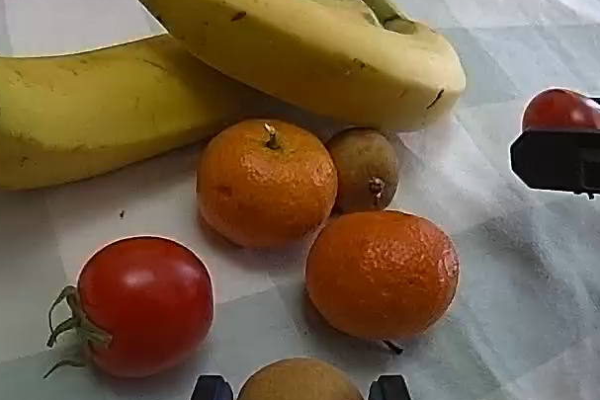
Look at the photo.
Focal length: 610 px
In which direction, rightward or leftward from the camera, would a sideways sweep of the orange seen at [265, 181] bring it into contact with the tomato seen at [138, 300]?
Leftward
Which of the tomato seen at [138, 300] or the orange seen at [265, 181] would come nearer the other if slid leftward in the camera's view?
The orange
